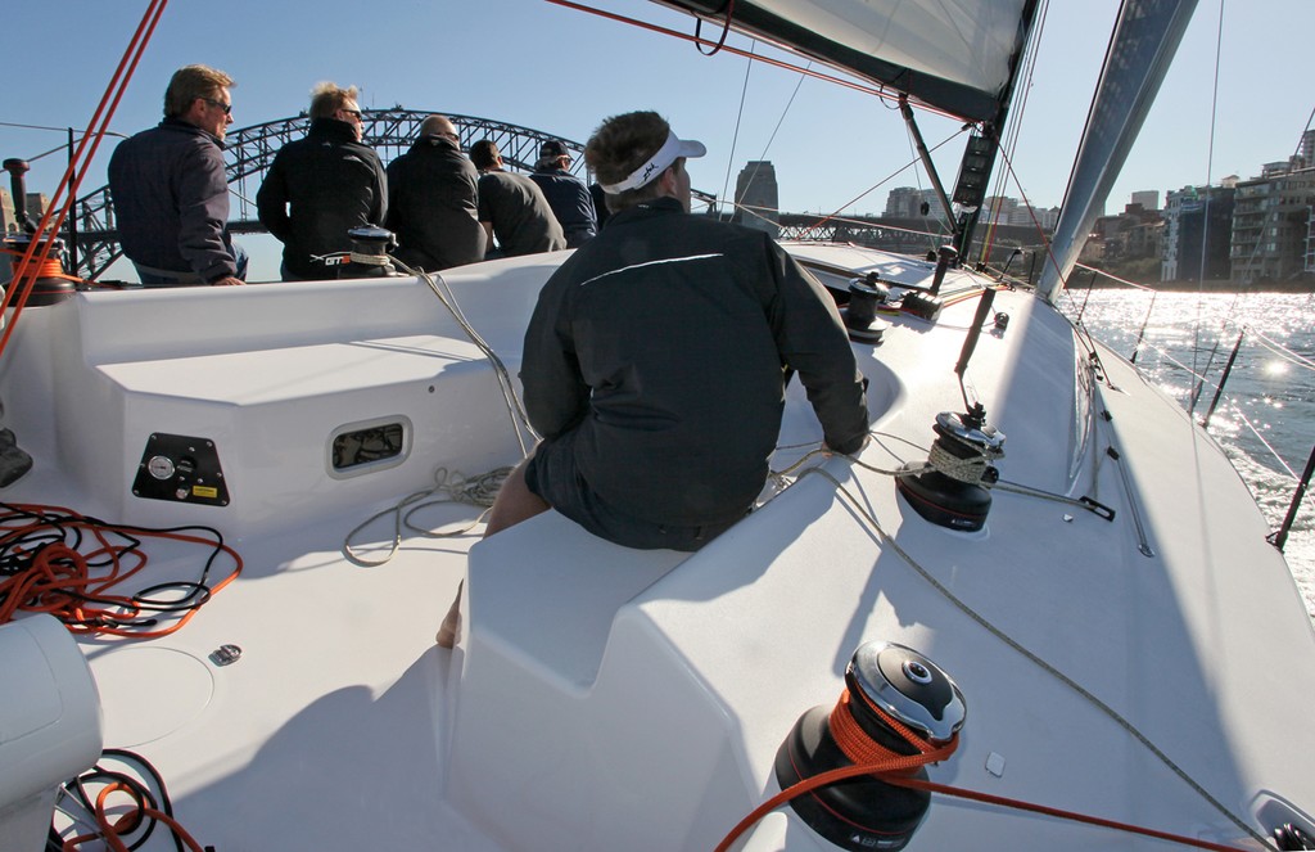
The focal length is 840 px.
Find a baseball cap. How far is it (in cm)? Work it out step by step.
Position in the image: (658, 162)
Opposite edges: (608, 193), (699, 142)
Apparent span = √((699 - 608)² + (193 - 142)²) = 104 px
Actual span ≈ 22.0 cm
Depth = focal length · actual span / apparent span = 840 · 22.0 / 104 = 177.7 cm
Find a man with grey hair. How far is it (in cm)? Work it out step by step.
Position in the image: (180, 189)
Opposite edges: (172, 285), (190, 64)
Apparent span = √((190 - 172)² + (285 - 64)²) = 222 px
Actual span ≈ 80.5 cm
Depth = focal length · actual span / apparent span = 840 · 80.5 / 222 = 304.6 cm
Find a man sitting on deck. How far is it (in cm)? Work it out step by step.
Position in the image: (667, 361)
Opposite edges: (627, 542), (703, 148)
Apparent span = √((703 - 627)² + (542 - 148)²) = 401 px
Actual span ≈ 80.3 cm
Depth = focal length · actual span / apparent span = 840 · 80.3 / 401 = 168.2 cm
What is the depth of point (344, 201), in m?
3.601
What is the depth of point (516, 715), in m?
1.481
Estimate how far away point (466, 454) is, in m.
2.987
